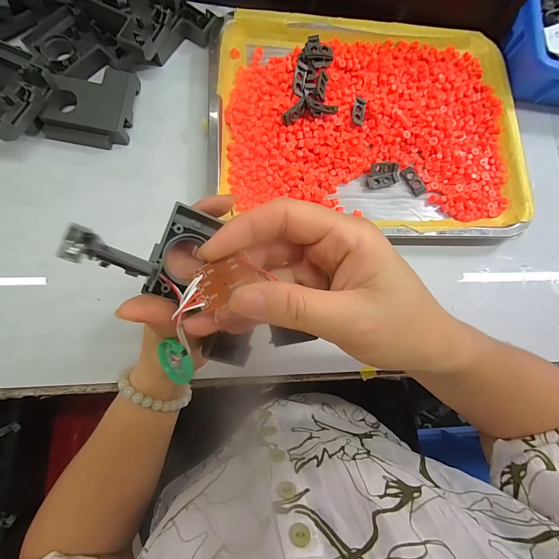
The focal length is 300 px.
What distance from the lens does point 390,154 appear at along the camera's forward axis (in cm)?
33.7

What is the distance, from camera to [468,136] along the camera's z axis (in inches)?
13.92

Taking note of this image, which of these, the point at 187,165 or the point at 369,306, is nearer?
the point at 369,306

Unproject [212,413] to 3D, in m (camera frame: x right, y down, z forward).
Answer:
(-0.097, 0.194, 0.435)

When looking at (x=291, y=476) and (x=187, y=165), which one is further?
(x=187, y=165)

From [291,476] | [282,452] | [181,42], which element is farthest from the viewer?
[181,42]

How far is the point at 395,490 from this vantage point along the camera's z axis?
0.202 metres

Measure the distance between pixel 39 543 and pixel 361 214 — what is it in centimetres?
39.7

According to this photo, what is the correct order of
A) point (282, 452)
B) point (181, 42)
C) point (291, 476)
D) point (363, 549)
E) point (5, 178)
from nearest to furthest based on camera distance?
1. point (363, 549)
2. point (291, 476)
3. point (282, 452)
4. point (5, 178)
5. point (181, 42)

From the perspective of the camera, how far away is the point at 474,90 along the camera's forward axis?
0.360m

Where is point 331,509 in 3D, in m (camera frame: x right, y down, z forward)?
(0.034, 0.152, 0.197)

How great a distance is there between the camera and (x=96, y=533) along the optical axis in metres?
0.232

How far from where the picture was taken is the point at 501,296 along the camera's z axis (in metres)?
0.333

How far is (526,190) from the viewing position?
1.088 ft

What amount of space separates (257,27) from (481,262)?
1.204ft

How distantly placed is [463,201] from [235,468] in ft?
1.137

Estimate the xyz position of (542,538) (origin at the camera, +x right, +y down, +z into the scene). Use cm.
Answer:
(15.5, 15.2, 17.6)

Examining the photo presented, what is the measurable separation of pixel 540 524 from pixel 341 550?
12.0 cm

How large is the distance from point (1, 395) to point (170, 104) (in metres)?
0.325

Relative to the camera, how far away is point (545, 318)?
33.9 centimetres

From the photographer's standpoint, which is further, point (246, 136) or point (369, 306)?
point (246, 136)

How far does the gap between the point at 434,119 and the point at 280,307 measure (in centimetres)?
34.0

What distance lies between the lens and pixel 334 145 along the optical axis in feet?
1.051
